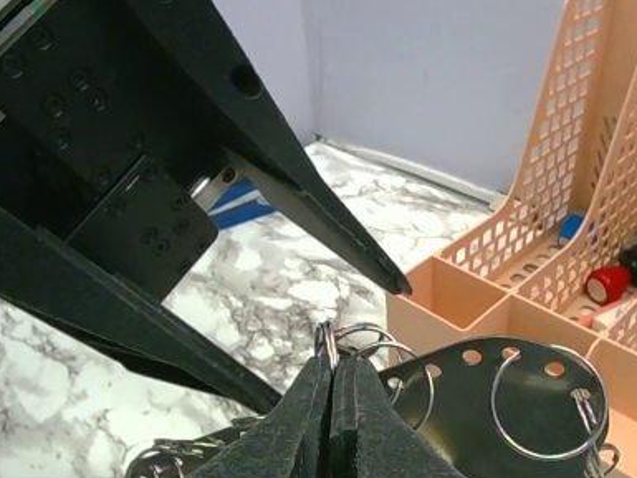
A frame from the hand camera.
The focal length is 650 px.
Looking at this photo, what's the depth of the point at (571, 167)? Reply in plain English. Along the camera's viewing axis, the point at (571, 167) is 69.2 cm out.
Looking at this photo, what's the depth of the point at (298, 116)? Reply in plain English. Along the camera's viewing axis, the point at (298, 116) is 101.0 cm out.
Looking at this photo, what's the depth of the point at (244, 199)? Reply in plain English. Along the camera's viewing axis, the point at (244, 199) is 80.7 cm out.
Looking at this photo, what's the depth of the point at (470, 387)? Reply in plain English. Along the camera's viewing axis, the point at (470, 387) is 14.5 cm out.
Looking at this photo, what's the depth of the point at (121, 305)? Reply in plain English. Along the camera's viewing axis, the point at (121, 305) is 17.8 cm out.
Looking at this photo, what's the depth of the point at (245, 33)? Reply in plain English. Along the camera's viewing axis, the point at (245, 33) is 89.1 cm out.
